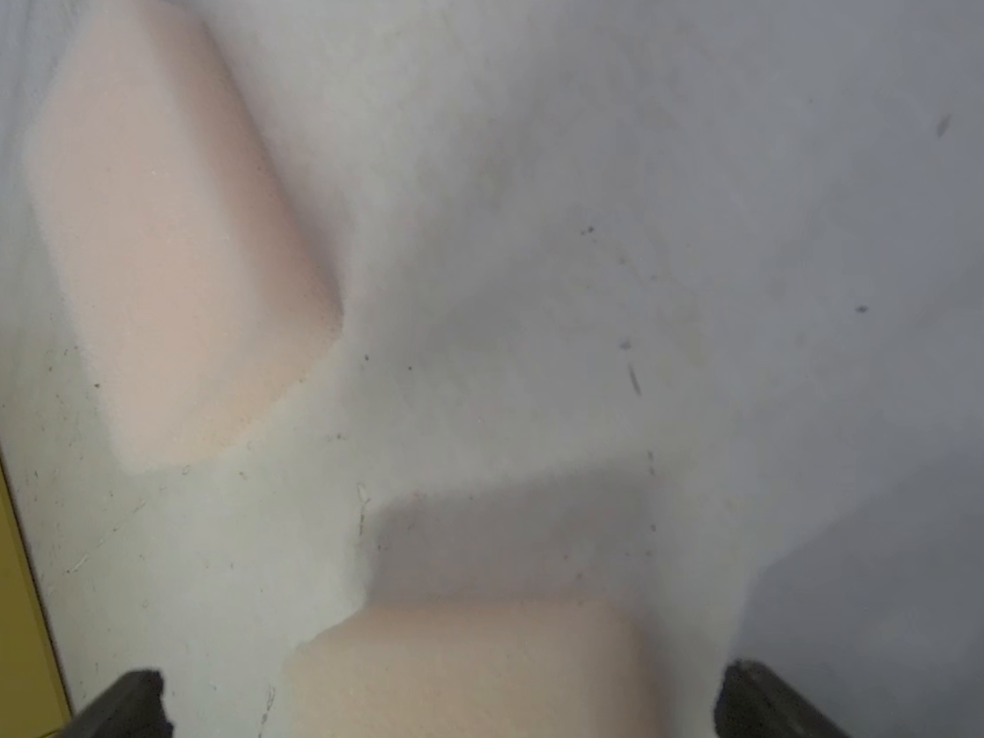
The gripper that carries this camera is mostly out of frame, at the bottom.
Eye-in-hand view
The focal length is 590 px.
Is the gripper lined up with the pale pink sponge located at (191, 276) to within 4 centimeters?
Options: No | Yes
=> No
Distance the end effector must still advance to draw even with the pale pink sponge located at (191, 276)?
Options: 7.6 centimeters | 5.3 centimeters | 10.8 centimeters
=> 7.6 centimeters
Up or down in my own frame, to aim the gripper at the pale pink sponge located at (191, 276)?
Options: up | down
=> up
